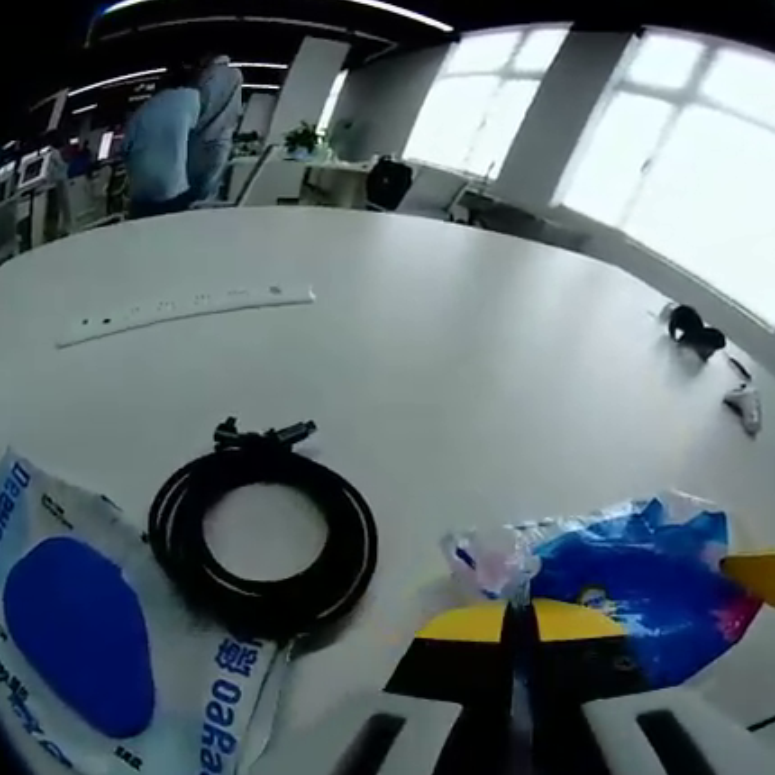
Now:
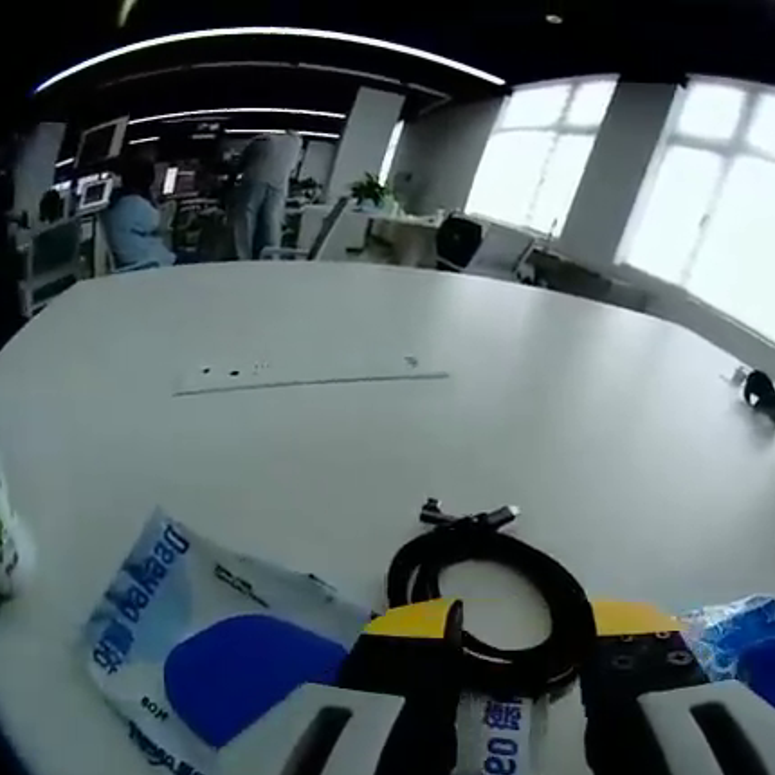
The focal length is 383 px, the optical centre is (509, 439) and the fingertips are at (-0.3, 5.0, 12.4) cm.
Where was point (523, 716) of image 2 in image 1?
[259, 661]
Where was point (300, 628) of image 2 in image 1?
[92, 548]
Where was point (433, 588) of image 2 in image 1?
[211, 514]
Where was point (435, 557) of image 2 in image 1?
[217, 479]
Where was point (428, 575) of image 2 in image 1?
[206, 500]
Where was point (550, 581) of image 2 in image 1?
[335, 503]
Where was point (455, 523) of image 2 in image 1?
[240, 441]
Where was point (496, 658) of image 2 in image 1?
[244, 590]
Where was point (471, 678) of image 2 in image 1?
[220, 610]
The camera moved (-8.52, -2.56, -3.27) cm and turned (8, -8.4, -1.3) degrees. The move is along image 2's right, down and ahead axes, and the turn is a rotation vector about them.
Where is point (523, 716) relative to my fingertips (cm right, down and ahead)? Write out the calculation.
Same point in image 1: (259, 661)
Lens distortion: too large to triangulate
Depth ≈ 13.3 cm
Right of the camera ≈ 0.6 cm
Down from the camera ≈ 11.9 cm
Offset = (right, down, depth) - fingertips = (0.6, 11.9, 13.3) - (-0.3, 5.0, 12.4) = (0.9, 6.9, 0.9) cm
Between the fingers? no
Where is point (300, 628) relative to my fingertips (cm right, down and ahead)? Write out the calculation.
Same point in image 1: (92, 548)
Lens distortion: too large to triangulate
Depth ≈ 13.5 cm
Right of the camera ≈ -9.2 cm
Down from the camera ≈ 8.3 cm
Offset = (right, down, depth) - fingertips = (-9.2, 8.3, 13.5) - (-0.3, 5.0, 12.4) = (-8.9, 3.3, 1.1) cm
Between the fingers? no
